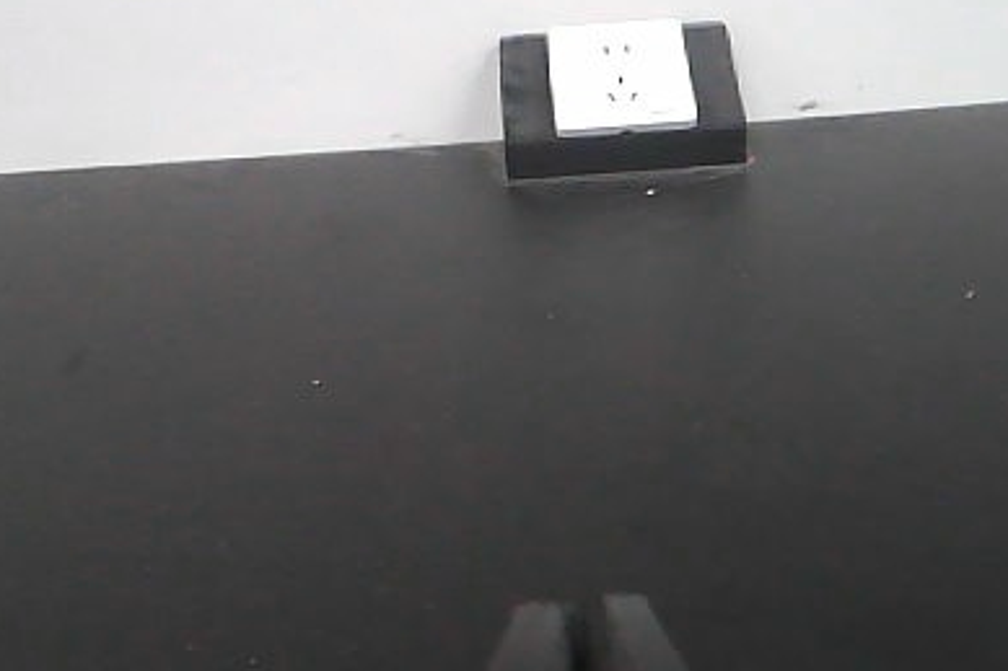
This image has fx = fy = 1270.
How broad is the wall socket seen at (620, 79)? 8.5 cm
